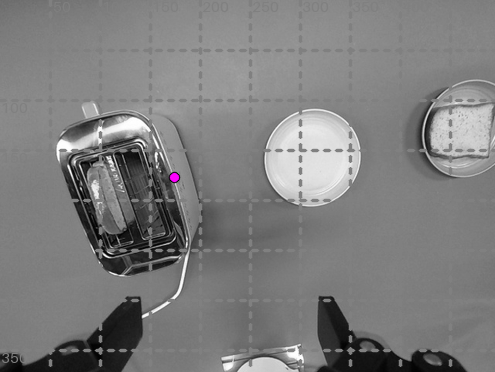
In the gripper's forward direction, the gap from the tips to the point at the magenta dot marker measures 29.9 cm.
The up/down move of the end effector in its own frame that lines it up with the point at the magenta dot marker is 5.4 cm up.
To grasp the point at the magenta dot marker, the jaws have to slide left.
